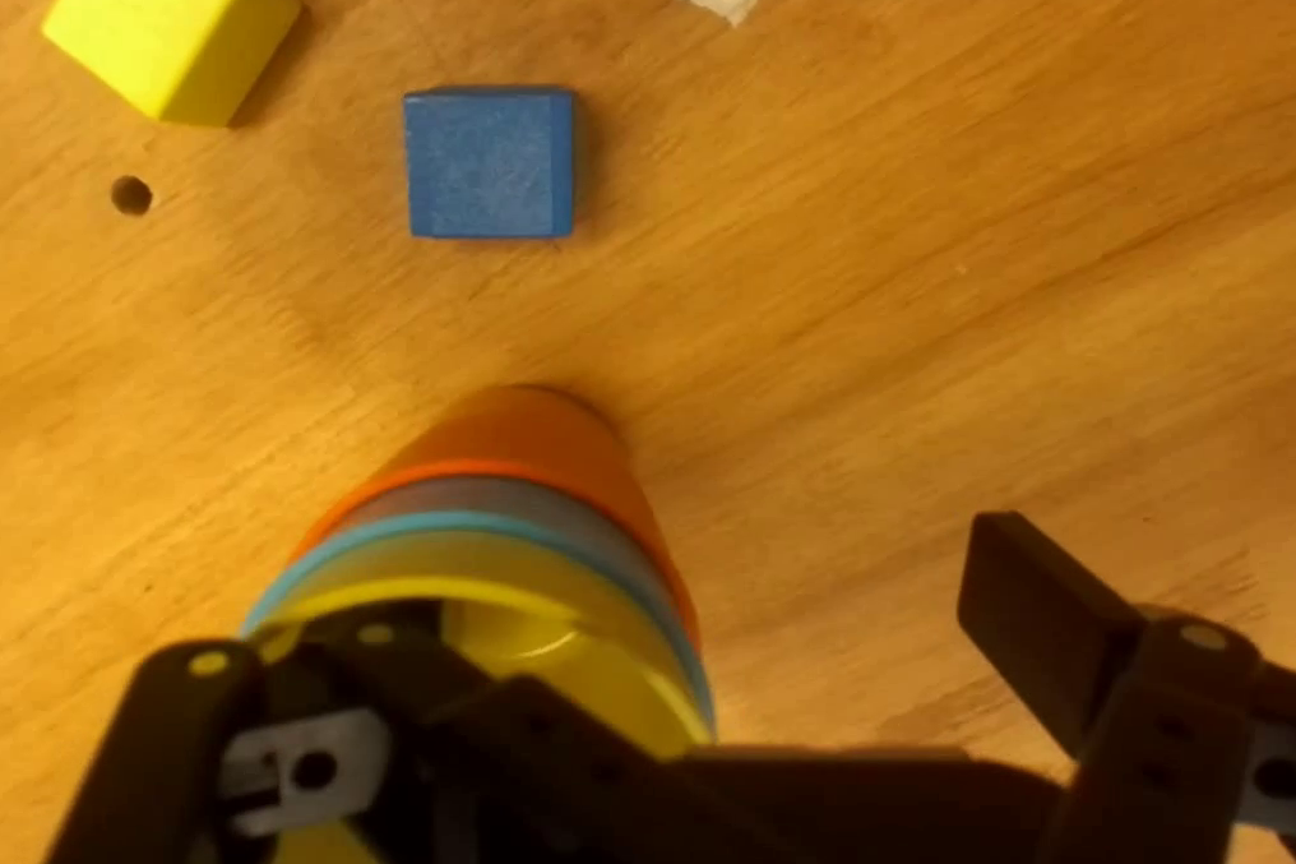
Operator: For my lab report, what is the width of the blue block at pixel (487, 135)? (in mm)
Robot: 34 millimeters
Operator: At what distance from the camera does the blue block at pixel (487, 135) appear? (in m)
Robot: 0.187 meters
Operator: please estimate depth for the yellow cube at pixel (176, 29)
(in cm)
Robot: 18.5 centimeters
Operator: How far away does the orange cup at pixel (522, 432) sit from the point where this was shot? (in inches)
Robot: 7.7 inches
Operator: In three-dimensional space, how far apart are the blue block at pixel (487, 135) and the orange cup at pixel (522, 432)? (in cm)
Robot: 6.0 centimeters
